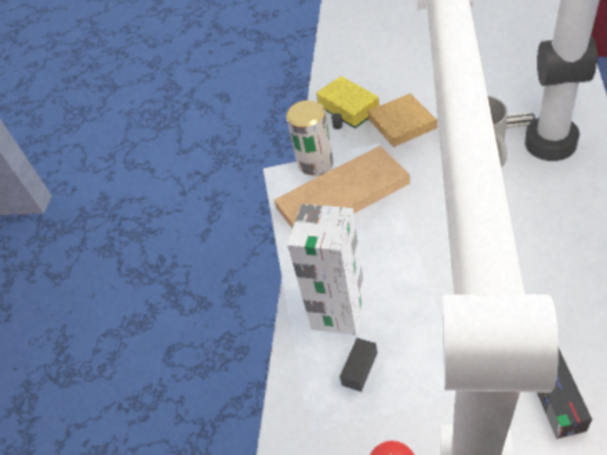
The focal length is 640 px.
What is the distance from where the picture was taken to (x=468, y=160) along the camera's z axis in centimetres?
51.6

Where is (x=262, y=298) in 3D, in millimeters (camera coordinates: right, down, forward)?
(-116, 205, 1846)

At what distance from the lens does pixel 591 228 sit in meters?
0.991

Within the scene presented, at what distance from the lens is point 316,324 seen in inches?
36.87

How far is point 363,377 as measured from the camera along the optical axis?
86.2 centimetres

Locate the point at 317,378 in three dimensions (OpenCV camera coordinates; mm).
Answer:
(20, 213, 897)

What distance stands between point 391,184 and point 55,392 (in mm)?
1166

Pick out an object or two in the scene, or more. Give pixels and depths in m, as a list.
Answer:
- box (348,185): 1.103 m
- block (359,364): 0.869 m
- can (311,137): 1.095 m

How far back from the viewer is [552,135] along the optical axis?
1.076m

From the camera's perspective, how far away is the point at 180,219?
2.106 m

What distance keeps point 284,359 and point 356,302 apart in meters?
0.134

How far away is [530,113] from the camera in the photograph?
3.786 feet

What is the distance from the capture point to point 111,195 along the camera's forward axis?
223.5 centimetres
